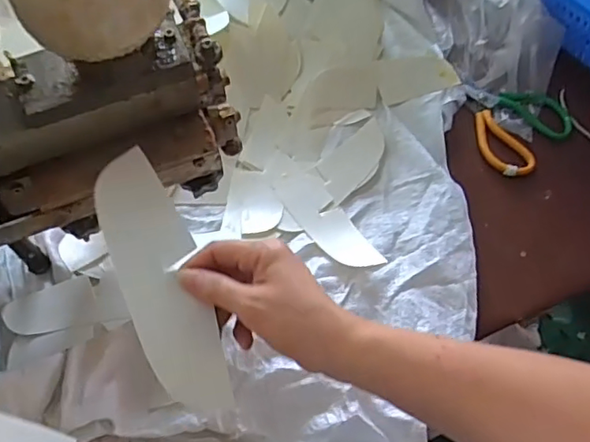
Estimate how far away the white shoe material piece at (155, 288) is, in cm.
40.4
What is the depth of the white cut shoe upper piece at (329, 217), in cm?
68.1
